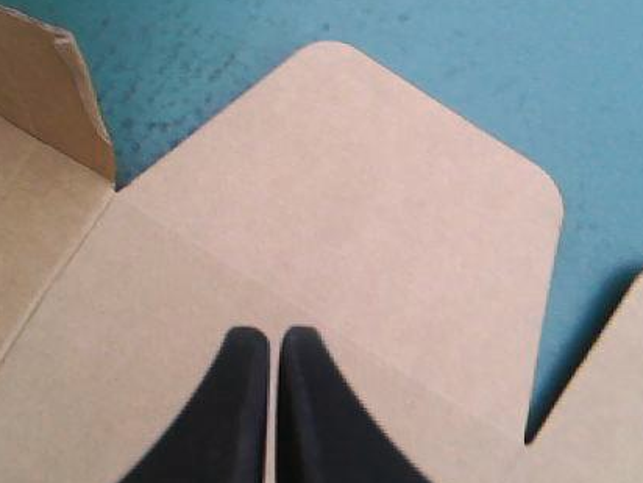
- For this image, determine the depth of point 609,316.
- 32.3 centimetres
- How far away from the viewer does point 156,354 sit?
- 29.1 centimetres
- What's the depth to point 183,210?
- 29.6 centimetres
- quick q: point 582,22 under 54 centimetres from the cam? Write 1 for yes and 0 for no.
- 1
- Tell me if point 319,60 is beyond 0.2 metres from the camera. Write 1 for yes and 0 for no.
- 1
